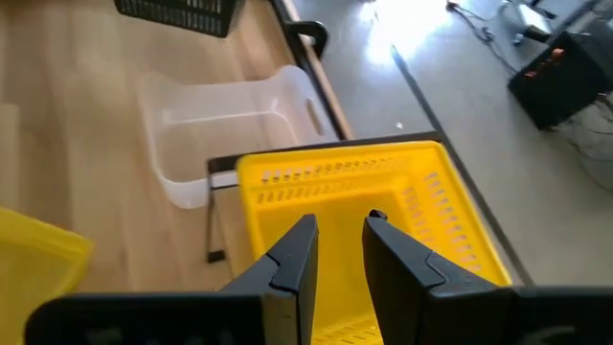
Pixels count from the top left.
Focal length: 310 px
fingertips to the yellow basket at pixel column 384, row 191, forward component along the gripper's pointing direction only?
Around 145 mm forward.
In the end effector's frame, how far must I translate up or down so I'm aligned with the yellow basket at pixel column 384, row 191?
You'd move 51 mm down.
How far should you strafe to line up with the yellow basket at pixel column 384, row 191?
Approximately 51 mm to the right.
